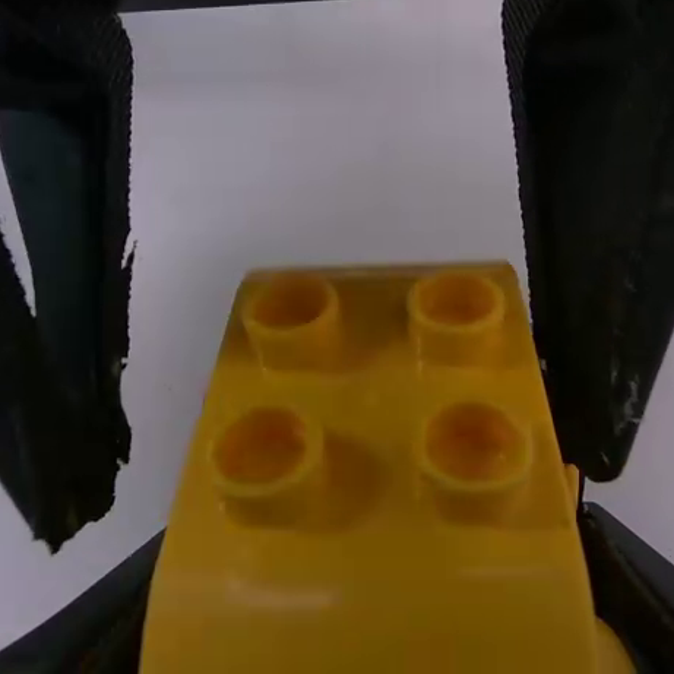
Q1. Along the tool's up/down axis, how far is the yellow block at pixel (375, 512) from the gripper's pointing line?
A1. 0.035 metres up

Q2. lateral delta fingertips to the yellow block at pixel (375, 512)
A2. 0.002 metres left

